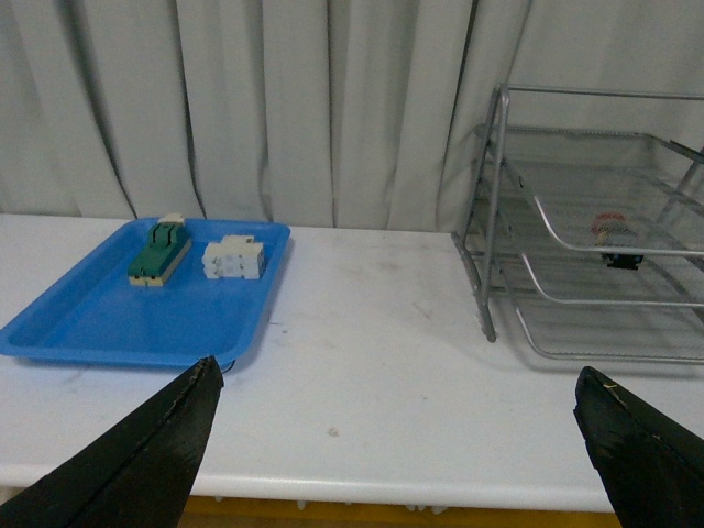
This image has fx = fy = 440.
Query: Which object has the greater depth, the point at (33, 459) or the white block at (233, 260)?
Result: the white block at (233, 260)
Query: Which one is less deep in the scene, the blue tray at (99, 325) or the green block at (160, 251)?
Result: the blue tray
Query: From the camera's viewpoint, is the point at (17, 338) closer in than the point at (187, 164)? True or false?
Result: true
Query: Of the point at (541, 37) and the point at (165, 399), which sits deeper in the scene?
Result: the point at (541, 37)
Query: Roughly how far is the point at (541, 37) from the green block at (160, 251) in the actual scene?
Result: 58.7 centimetres
Query: What's the straight distance from the white block at (233, 260) over to the blue tray at (99, 325)?
Result: 17.6 centimetres
Query: please estimate depth for the point at (336, 446)
Result: 38.5 centimetres
Query: Say the depth of the point at (341, 301).
Result: 57.2 centimetres
